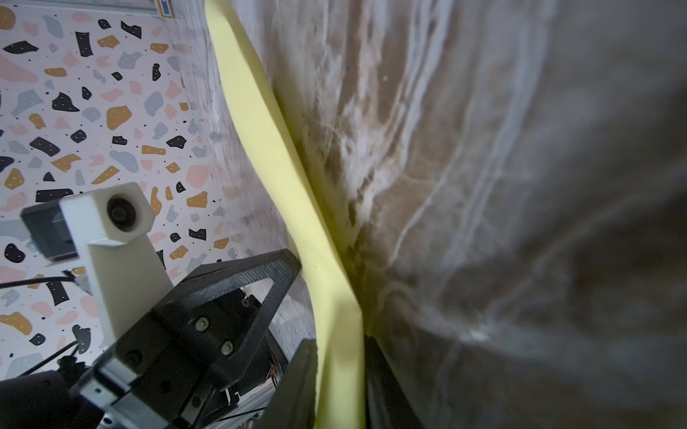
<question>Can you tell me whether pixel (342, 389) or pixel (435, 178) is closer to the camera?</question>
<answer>pixel (435, 178)</answer>
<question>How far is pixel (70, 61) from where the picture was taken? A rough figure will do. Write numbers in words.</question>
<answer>fifty-four centimetres</answer>
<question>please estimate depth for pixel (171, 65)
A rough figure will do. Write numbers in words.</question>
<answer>sixty-three centimetres</answer>
